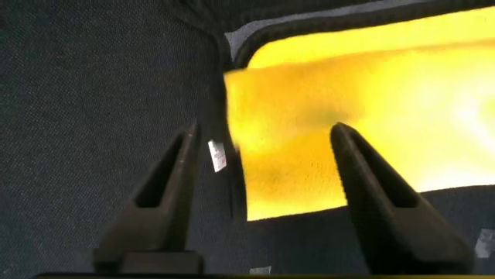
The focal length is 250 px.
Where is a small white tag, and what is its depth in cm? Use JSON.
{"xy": [217, 155], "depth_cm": 18.5}
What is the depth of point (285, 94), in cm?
16.2
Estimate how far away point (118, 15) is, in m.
0.160
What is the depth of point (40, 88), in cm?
16.6
